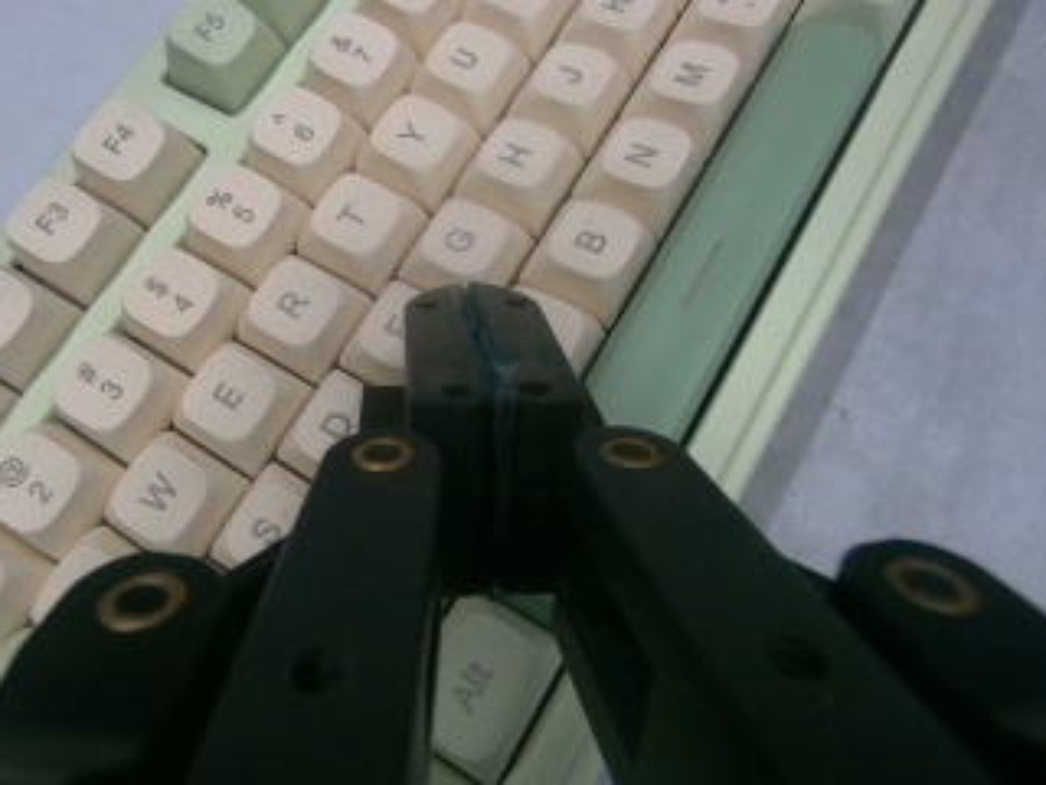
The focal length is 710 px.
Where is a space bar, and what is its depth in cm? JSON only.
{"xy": [694, 299], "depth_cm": 11.1}
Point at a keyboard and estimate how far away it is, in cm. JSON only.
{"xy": [629, 155], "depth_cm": 12.1}
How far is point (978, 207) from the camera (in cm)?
13.8
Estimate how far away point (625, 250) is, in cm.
11.5
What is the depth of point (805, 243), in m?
0.119
